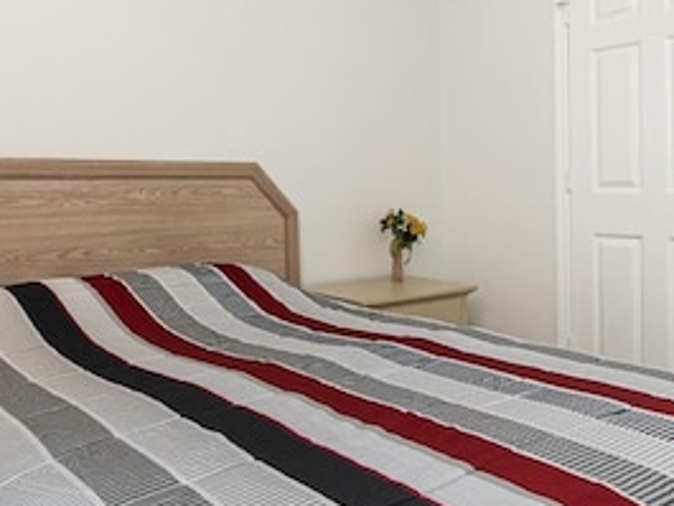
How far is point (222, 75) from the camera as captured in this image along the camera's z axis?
287 centimetres

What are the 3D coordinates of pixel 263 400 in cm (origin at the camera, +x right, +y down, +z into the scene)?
(-15, 29, 151)

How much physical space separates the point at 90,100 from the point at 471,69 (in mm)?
1828

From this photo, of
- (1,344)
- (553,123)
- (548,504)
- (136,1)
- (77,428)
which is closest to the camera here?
(548,504)

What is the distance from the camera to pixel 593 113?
3.05 meters

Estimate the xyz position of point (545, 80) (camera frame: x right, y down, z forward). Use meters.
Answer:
(0.91, -0.76, 3.21)

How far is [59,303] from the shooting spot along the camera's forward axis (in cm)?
214

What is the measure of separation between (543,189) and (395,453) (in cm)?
228

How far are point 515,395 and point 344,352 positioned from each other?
497mm

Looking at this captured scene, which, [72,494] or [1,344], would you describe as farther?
[1,344]

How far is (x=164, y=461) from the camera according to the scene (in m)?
1.21

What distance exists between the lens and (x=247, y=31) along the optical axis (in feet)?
9.61

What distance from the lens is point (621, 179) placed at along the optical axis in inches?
117

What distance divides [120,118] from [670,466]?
2074 mm

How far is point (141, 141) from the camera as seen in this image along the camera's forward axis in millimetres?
2663

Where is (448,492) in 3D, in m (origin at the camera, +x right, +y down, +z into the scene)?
(0.16, 0.33, 1.09)

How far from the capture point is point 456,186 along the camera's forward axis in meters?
3.64

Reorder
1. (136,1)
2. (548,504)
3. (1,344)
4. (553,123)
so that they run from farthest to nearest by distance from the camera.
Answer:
(553,123), (136,1), (1,344), (548,504)

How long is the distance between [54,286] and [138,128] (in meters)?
0.71

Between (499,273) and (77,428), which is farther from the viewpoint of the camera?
(499,273)

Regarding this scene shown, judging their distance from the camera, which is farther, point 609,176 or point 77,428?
point 609,176

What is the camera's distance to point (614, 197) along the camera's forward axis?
301 cm

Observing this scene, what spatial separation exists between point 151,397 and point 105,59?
147cm
